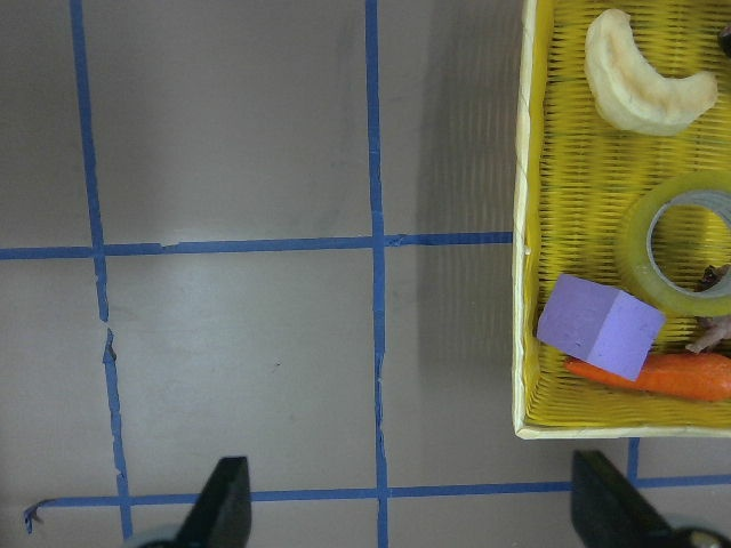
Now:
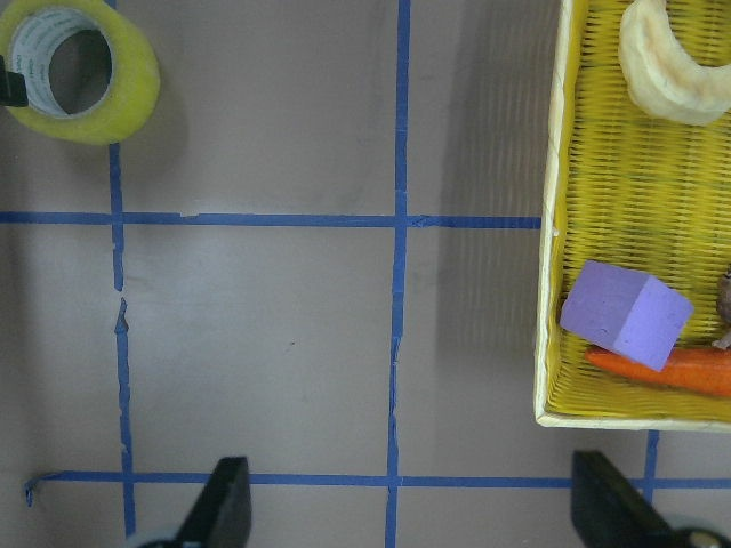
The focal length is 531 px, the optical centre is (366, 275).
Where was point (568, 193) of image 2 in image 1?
[540, 207]
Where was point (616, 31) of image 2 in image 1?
[582, 46]
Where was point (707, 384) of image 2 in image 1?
[683, 388]
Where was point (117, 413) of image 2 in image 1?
[109, 440]
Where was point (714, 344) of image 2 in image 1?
[687, 348]
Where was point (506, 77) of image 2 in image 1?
[475, 95]
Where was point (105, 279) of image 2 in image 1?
[90, 311]
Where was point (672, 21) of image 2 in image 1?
[637, 33]
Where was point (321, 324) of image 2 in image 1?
[305, 345]
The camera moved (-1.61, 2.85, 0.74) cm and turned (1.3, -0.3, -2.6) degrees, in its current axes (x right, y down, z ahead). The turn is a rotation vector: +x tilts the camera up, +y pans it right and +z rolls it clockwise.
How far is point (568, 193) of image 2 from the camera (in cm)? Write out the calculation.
Match in image 1: (540, 207)
Lens distortion: small
Without the rotation = (540, 207) rotated by (-1.3, 0.3, 2.6) degrees = (545, 227)
Parallax in y = 227 - 193 = 34 px
Pixels from centre = 227 - 275 = -48 px
Depth = (focal length · move down - pixels from centre · move ahead) / parallax = (531 · 2.85 - (-48) · 0.74) / 34 = (1513.35 - (-35.52)) / 34 = 1548.87 / 34 = 45.6 cm
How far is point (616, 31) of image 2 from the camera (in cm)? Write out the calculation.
Match in image 1: (582, 46)
Lens distortion: small
Without the rotation = (582, 46) rotated by (-1.3, 0.3, 2.6) degrees = (593, 70)
Parallax in y = 70 - 31 = 39 px
Pixels from centre = 70 - 275 = -205 px
Depth = (focal length · move down - pixels from centre · move ahead) / parallax = (531 · 2.85 - (-205) · 0.74) / 39 = (1513.35 - (-151.7)) / 39 = 1665.05 / 39 = 42.7 cm
